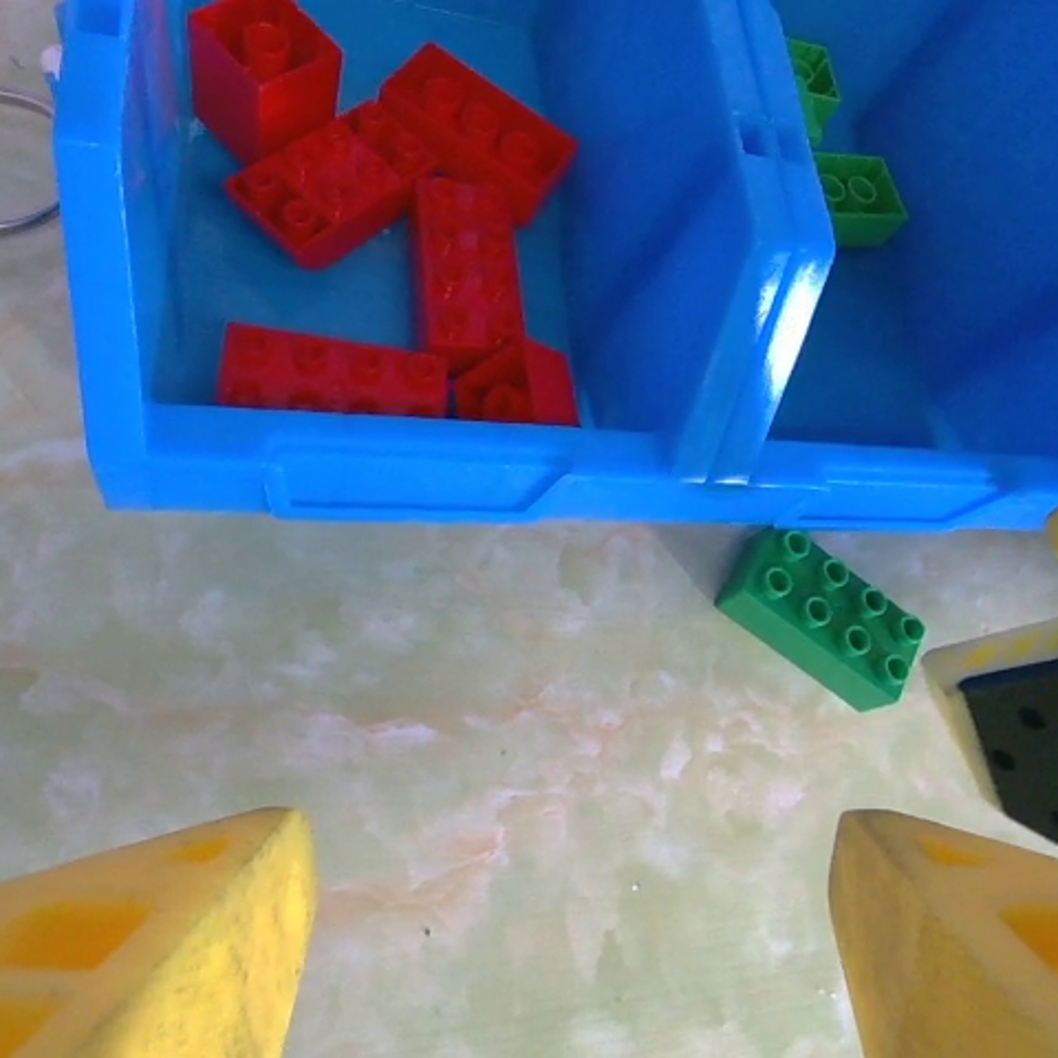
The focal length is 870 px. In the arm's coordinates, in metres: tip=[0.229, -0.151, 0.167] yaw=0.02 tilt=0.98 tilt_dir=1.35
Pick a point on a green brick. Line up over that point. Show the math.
Green brick: at (790, 594)
Going straight down, the gripper lands at: (374, 865)
Error right in the image ≈ 0.120 m
Error up in the image ≈ 0.085 m
Image right, in the arm's axes = (cos(yaw), sin(yaw)) = (cos(0.02), sin(0.02)) = (1.000, 0.020)
Image up, in the arm's axes = (-sin(yaw), cos(yaw)) = (-0.020, 1.000)
Move = error right × image right + error up × image up = 0.120 × (1.000, 0.020) + 0.085 × (-0.020, 1.000) = (0.118, 0.087) m
New position = tip + move = (0.229, -0.151) + (0.118, 0.087) = (0.347, -0.064) m
Length of the move = √(0.118² + 0.087²) = 0.147 m
Lined up already (within 0.02 m)? 0.147 ≥ 0.02, so no
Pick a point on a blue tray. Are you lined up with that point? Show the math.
Blue tray: at (986, 364)
Going straight down, the gripper lands at: (374, 865)
Error right in the image ≈ 0.204 m
Error up in the image ≈ 0.181 m
Image right, in the arm's axes = (cos(yaw), sin(yaw)) = (cos(0.02), sin(0.02)) = (1.000, 0.020)
Image up, in the arm's axes = (-sin(yaw), cos(yaw)) = (-0.020, 1.000)
Move = error right × image right + error up × image up = 0.204 × (1.000, 0.020) + 0.181 × (-0.020, 1.000) = (0.200, 0.185) m
New position = tip + move = (0.229, -0.151) + (0.200, 0.185) = (0.429, 0.034) m
Length of the move = √(0.200² + 0.185²) = 0.272 m
Lined up (within 0.02 m)? 0.272 ≥ 0.02, so no
